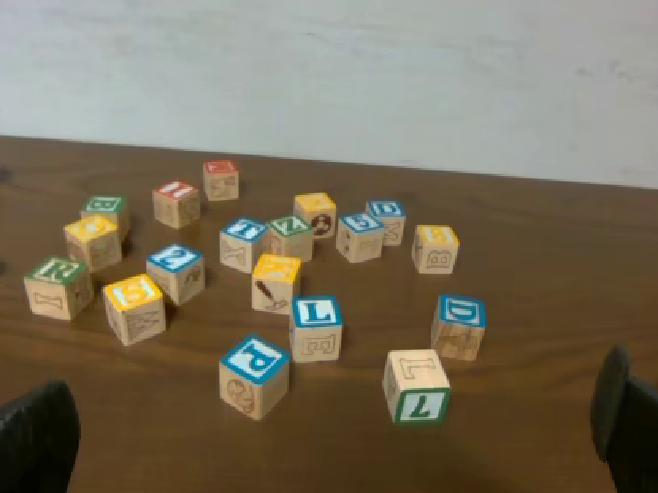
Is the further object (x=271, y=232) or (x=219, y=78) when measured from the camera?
(x=219, y=78)

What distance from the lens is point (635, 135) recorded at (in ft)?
1.959

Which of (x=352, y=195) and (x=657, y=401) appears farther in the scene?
(x=352, y=195)

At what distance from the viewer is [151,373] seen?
0.318 metres

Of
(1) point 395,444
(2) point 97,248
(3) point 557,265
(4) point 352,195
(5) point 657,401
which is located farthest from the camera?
(4) point 352,195

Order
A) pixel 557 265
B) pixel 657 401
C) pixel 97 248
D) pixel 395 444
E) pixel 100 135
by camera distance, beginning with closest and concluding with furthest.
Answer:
pixel 657 401 < pixel 395 444 < pixel 97 248 < pixel 557 265 < pixel 100 135

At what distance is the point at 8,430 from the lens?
0.076 metres

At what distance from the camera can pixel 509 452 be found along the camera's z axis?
29.0 centimetres

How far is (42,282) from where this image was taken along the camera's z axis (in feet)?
1.109

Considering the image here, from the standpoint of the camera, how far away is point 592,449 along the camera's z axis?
0.971 feet

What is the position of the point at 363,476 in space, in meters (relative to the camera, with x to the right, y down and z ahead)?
(0.018, 0.120, 0.270)

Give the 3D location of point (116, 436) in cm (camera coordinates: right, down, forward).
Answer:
(-11.5, 10.3, 27.8)

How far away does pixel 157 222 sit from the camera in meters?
0.470

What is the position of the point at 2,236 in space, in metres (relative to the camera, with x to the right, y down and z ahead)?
(-0.275, -0.008, 0.431)

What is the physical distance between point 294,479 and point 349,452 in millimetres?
34

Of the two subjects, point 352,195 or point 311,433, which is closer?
point 311,433

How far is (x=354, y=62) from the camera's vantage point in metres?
0.560

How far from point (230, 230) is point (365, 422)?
7.34 inches

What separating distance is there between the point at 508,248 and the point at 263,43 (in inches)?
13.05

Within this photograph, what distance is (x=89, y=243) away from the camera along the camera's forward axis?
38.2 centimetres

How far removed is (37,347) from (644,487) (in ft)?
1.124

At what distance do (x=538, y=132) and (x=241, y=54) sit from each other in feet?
1.151

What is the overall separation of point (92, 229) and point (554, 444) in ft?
1.146
